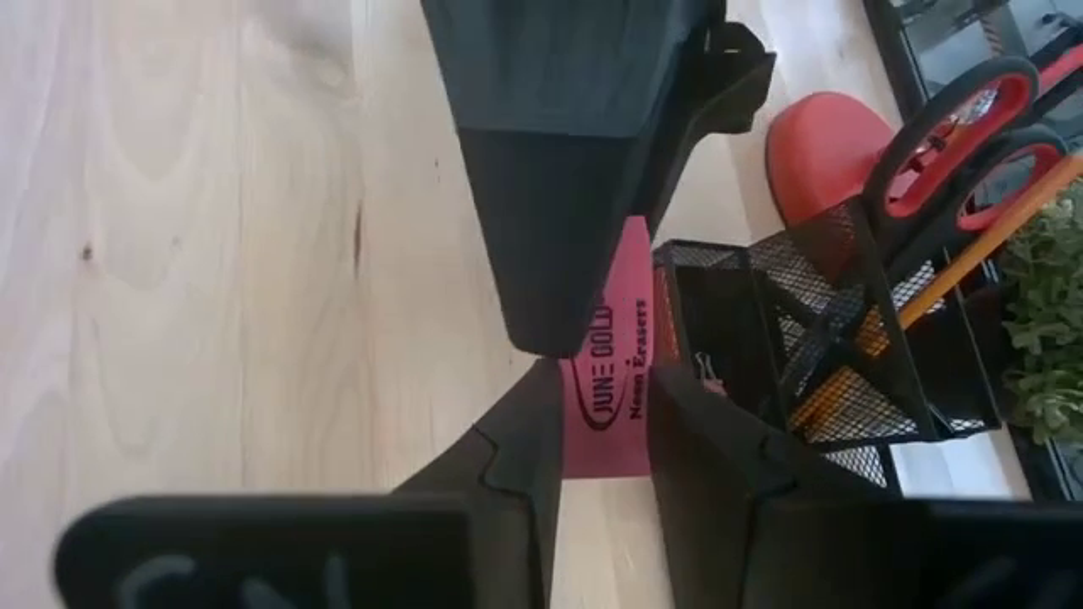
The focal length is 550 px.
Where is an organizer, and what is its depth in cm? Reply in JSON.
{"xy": [769, 303], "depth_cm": 27.2}
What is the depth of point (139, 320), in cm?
17.9
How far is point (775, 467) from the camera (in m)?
0.07
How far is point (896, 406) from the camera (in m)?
0.22
